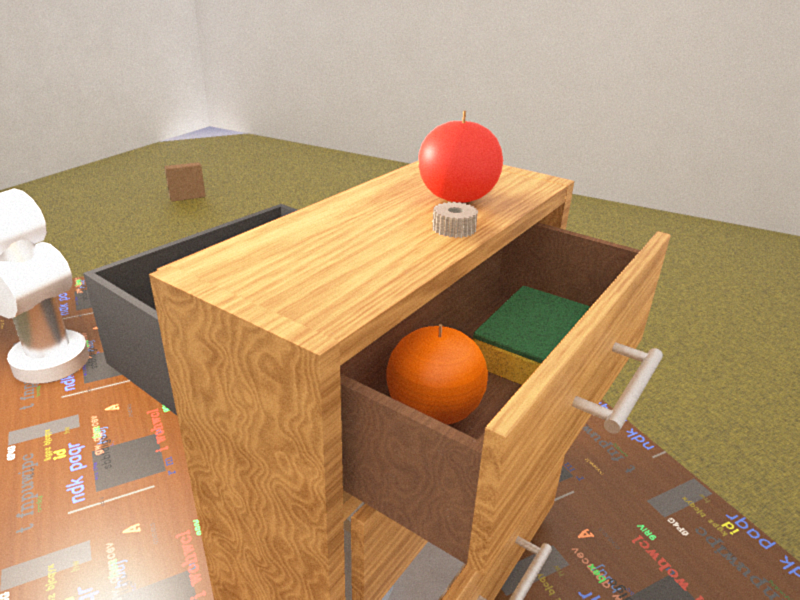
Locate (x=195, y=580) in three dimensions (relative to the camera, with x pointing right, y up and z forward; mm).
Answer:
(-228, -313, 676)

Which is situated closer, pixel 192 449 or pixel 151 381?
pixel 192 449

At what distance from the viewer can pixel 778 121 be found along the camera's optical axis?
3536 mm

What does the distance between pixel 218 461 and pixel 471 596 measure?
0.894 ft

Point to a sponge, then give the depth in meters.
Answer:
(526, 332), 0.539 meters

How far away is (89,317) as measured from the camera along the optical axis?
44.71 inches

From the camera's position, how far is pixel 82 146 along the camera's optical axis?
443.9cm

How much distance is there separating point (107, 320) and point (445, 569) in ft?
2.064

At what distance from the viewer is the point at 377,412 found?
36.9cm

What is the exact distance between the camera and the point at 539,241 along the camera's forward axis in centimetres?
61.4

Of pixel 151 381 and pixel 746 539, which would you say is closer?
pixel 746 539

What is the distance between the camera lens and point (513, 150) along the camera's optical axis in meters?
4.333

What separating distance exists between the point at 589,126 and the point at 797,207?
52.82 inches

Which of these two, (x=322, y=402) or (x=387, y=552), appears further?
(x=387, y=552)

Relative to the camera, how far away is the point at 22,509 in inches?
29.62

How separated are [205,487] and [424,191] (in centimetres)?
32.0

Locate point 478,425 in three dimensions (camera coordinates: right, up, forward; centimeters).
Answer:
(6.3, -10.0, 48.4)

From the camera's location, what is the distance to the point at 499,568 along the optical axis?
2.037ft
